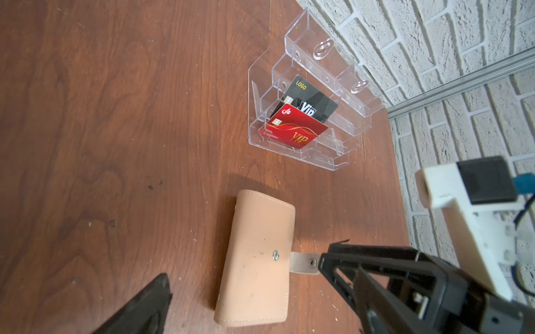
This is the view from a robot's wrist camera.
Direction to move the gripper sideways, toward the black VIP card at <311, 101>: right.
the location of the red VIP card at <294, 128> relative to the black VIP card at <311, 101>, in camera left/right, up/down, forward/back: 0.018 m left, 0.028 m down and 0.014 m forward
